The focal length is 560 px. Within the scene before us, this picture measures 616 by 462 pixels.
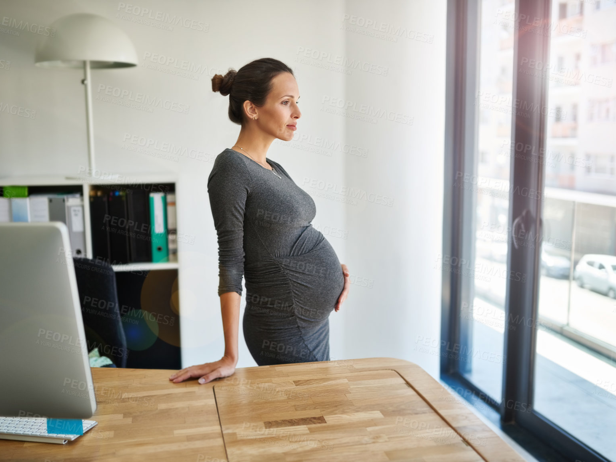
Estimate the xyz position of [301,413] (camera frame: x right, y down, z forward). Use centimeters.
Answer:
(-1, 39, 119)

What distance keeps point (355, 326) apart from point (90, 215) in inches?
64.6

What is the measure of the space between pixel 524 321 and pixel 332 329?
1.18m

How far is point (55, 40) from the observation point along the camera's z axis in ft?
8.05

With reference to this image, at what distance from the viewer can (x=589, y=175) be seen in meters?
2.25

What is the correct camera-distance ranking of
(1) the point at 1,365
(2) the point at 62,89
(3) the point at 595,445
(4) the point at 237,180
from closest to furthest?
(1) the point at 1,365
(4) the point at 237,180
(3) the point at 595,445
(2) the point at 62,89

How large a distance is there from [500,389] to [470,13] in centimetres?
200

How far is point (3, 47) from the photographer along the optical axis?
2.84 m

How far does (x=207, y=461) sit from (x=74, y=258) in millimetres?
1487

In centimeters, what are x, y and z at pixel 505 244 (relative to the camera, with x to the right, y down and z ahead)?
(98, 7, 281)

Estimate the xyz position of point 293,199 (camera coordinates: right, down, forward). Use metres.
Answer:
(-0.05, -0.10, 1.69)

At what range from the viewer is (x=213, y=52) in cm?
305

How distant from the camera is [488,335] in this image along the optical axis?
122 inches

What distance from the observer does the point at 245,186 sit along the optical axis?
61.8 inches

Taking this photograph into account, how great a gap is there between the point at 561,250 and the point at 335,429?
1.69 m

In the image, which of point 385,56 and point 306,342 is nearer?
point 306,342

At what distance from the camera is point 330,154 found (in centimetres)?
327

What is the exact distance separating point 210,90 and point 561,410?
235cm

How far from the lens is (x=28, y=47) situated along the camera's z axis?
2.85 m

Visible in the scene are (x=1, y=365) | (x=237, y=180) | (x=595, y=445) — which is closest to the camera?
(x=1, y=365)

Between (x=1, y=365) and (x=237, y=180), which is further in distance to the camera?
(x=237, y=180)

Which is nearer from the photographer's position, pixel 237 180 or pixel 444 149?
pixel 237 180

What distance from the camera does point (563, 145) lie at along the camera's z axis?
7.73 feet
